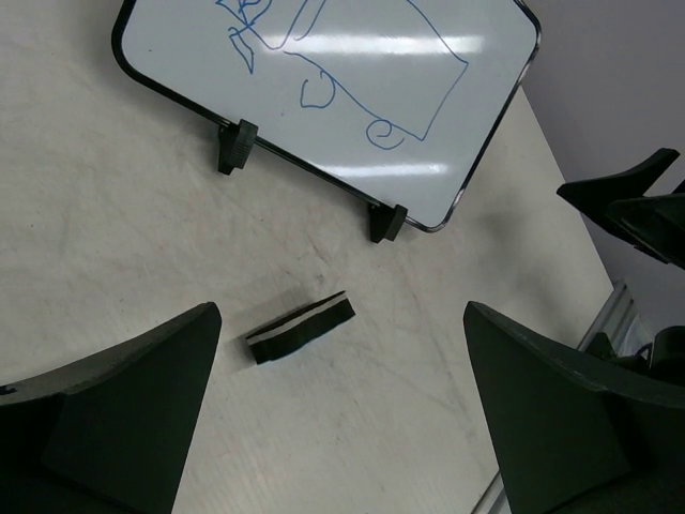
From the fingertips, the distance to the whiteboard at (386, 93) comes to 231 mm.
